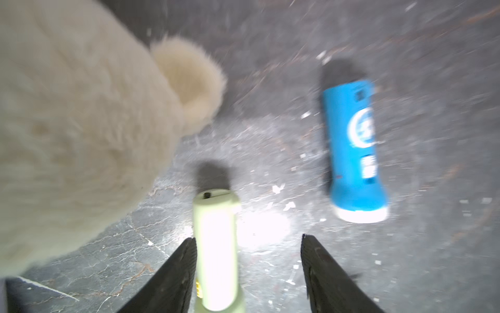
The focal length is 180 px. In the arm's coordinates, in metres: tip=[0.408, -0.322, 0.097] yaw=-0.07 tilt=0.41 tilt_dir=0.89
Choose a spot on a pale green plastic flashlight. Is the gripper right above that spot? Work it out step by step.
Pale green plastic flashlight: pixel (216, 204)
Where the gripper would land: (234, 205)
Offset right in the picture ≈ -0.015 m
Offset up in the picture ≈ 0.005 m
Picture right, in the arm's axes = (cos(yaw), sin(yaw)) = (cos(-0.07), sin(-0.07)) = (0.998, -0.070)
Picture up, in the arm's axes = (-sin(yaw), cos(yaw)) = (0.070, 0.998)
Move = offset right × picture right + offset up × picture up = -0.015 × (0.998, -0.070) + 0.005 × (0.070, 0.998) = (-0.015, 0.006) m
Target = tip + move = (0.408, -0.322) + (-0.015, 0.006) = (0.393, -0.316) m
Distance to move = √((-0.015)² + 0.006²) = 0.016 m
Lined up (within 0.02 m)? 0.016 < 0.02, so yes
